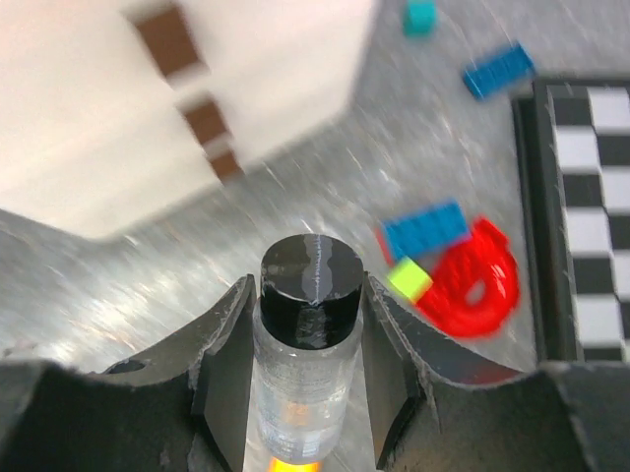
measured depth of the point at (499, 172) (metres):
0.390
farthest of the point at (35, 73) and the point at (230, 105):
point at (230, 105)
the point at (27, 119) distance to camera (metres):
0.181
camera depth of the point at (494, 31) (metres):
0.416
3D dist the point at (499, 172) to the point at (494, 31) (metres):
0.145
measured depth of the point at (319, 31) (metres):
0.239
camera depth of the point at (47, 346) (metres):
0.342
